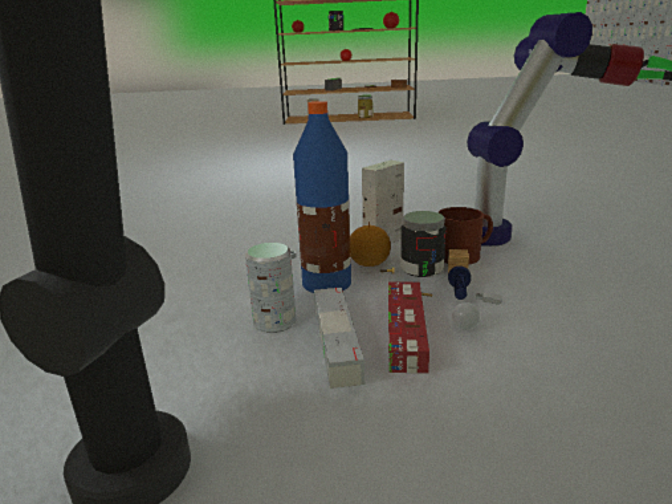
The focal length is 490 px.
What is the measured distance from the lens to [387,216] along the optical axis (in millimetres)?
1005

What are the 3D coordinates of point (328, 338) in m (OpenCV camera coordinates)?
(-0.010, 0.114, 0.646)

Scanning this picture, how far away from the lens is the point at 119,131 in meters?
2.614

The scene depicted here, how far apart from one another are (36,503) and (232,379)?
237mm

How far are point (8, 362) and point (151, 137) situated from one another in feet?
6.298

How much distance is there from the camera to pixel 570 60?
1018 mm

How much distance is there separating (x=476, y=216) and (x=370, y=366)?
43.4cm

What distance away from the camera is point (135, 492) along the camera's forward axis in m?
0.444

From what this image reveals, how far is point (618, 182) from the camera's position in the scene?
4.552 ft

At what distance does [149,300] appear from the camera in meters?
0.435

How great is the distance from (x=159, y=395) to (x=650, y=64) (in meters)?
1.057

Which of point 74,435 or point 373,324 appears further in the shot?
point 373,324

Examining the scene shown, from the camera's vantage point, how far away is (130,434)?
1.476 feet

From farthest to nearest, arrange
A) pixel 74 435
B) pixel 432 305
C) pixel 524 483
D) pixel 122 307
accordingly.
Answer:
pixel 432 305, pixel 74 435, pixel 524 483, pixel 122 307

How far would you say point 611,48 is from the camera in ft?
3.303

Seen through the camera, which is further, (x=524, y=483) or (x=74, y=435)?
(x=74, y=435)

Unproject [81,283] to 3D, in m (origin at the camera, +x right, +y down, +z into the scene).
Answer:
(-0.197, 0.024, 0.381)

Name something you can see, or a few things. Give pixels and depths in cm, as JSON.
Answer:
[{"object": "jar", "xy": [423, 243], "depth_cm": 85.4}, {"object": "box", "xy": [407, 329], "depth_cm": 66.6}, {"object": "can", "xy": [271, 287], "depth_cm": 70.2}]
